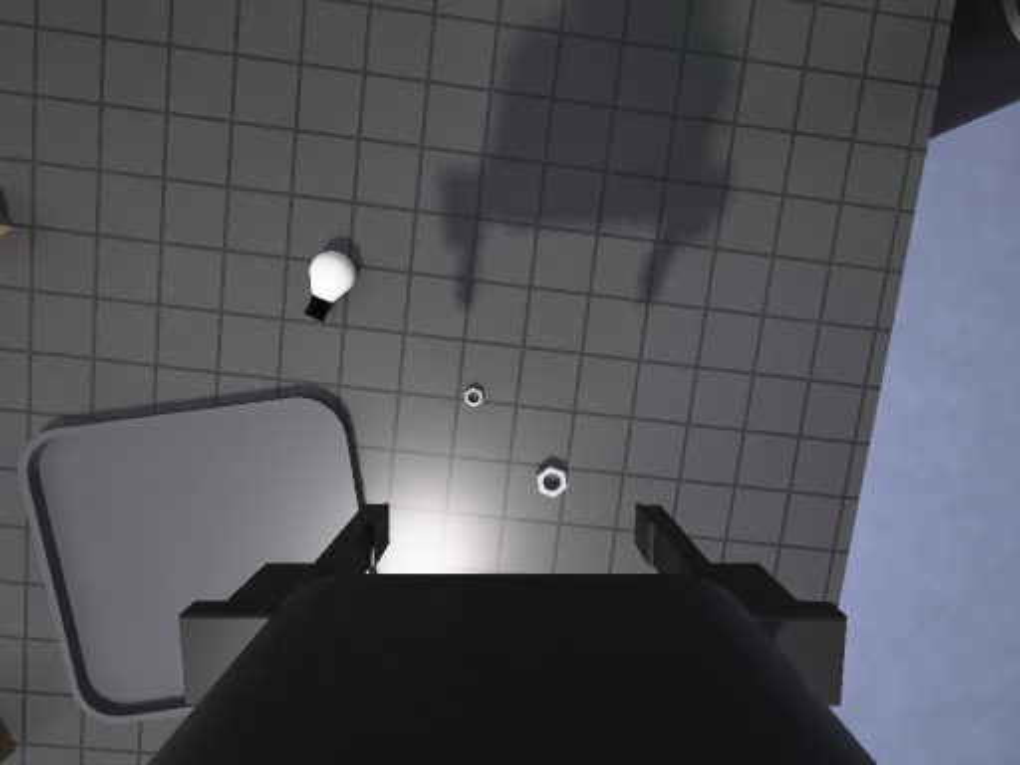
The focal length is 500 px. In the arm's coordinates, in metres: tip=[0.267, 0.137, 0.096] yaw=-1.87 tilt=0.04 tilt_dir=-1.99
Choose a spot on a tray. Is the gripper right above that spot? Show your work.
Tray: at (174, 530)
Going straight down, the gripper lands at: (503, 438)
Offset right in the image ≈ -0.192 m
Offset up in the image ≈ -0.052 m
Image right, in the arm's axes = (cos(yaw), sin(yaw)) = (cos(-1.87), sin(-1.87)) = (-0.295, -0.956)
Image up, in the arm's axes = (-sin(yaw), cos(yaw)) = (0.956, -0.295)
Move = offset right × image right + offset up × image up = -0.192 × (-0.295, -0.956) + (-0.052) × (0.956, -0.295) = (0.007, 0.199) m
Target = tip + move = (0.267, 0.137) + (0.007, 0.199) = (0.274, 0.336) m
Distance to move = √(0.007² + 0.199²) = 0.199 m
Lined up (within 0.02 m)? 0.199 ≥ 0.02, so no
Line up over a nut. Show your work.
Nut: at (550, 489)
Going straight down, the gripper lands at: (503, 438)
Offset right in the image ≈ 0.028 m
Offset up in the image ≈ -0.029 m
Image right, in the arm's axes = (cos(yaw), sin(yaw)) = (cos(-1.87), sin(-1.87)) = (-0.295, -0.956)
Image up, in the arm's axes = (-sin(yaw), cos(yaw)) = (0.956, -0.295)
Move = offset right × image right + offset up × image up = 0.028 × (-0.295, -0.956) + (-0.029) × (0.956, -0.295) = (-0.036, -0.018) m
Target = tip + move = (0.267, 0.137) + (-0.036, -0.018) = (0.231, 0.119) m
Distance to move = √((-0.036)² + (-0.018)²) = 0.040 m
Lined up before moving (within 0.02 m)? 0.040 ≥ 0.02, so no
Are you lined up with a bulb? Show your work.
Bulb: at (327, 281)
Going straight down, the gripper lands at: (503, 438)
Offset right in the image ≈ -0.092 m
Offset up in the image ≈ 0.089 m
Image right, in the arm's axes = (cos(yaw), sin(yaw)) = (cos(-1.87), sin(-1.87)) = (-0.295, -0.956)
Image up, in the arm's axes = (-sin(yaw), cos(yaw)) = (0.956, -0.295)
Move = offset right × image right + offset up × image up = -0.092 × (-0.295, -0.956) + 0.089 × (0.956, -0.295) = (0.112, 0.062) m
Target = tip + move = (0.267, 0.137) + (0.112, 0.062) = (0.379, 0.199) m
Distance to move = √(0.112² + 0.062²) = 0.128 m
Lined up (within 0.02 m)? 0.128 ≥ 0.02, so no
